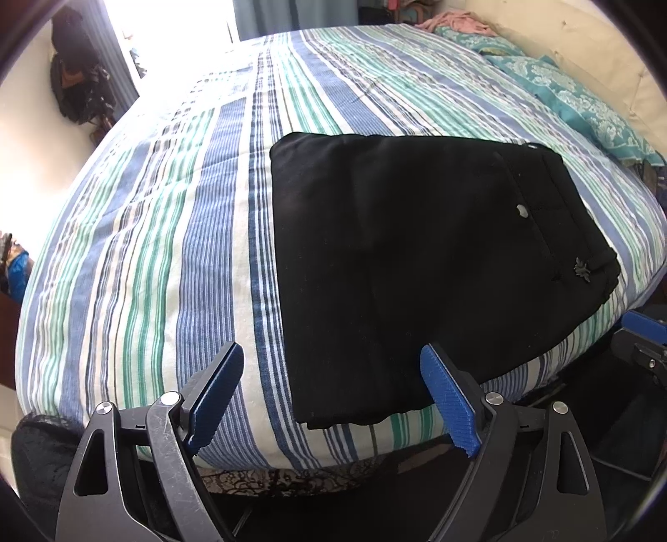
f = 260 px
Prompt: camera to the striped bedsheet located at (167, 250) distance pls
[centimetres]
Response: 21.7

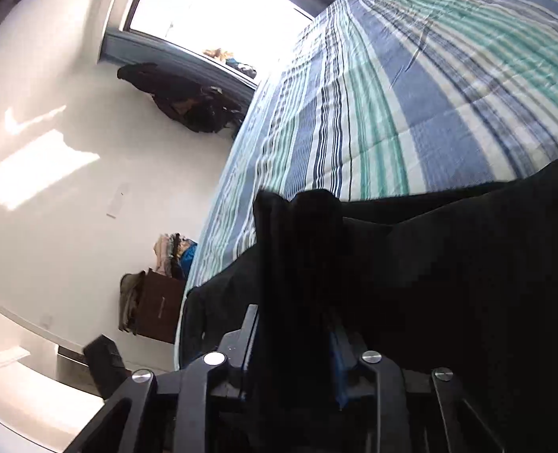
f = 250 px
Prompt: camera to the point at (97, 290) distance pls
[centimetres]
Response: 140.8

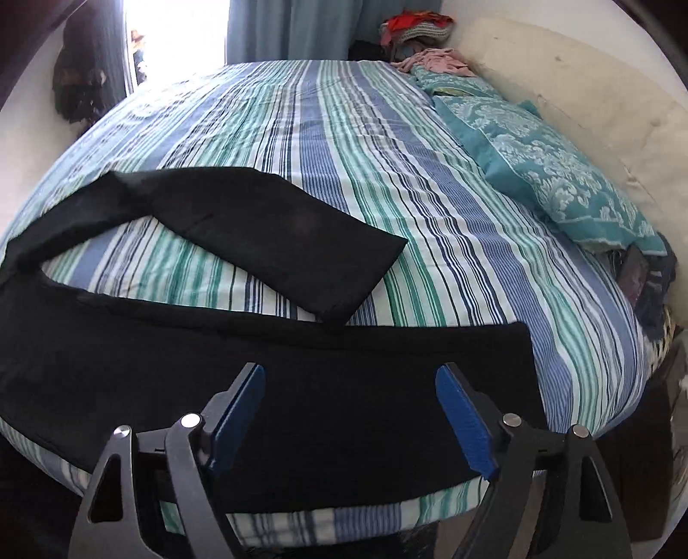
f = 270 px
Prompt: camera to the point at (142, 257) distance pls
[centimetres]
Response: 23.2

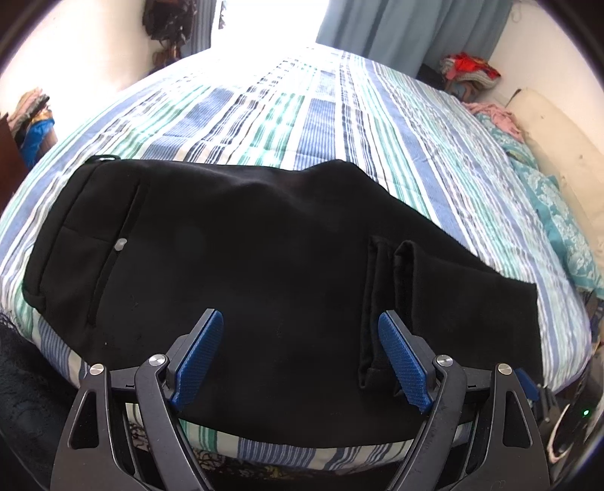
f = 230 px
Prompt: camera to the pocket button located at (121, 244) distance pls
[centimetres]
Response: 14.2

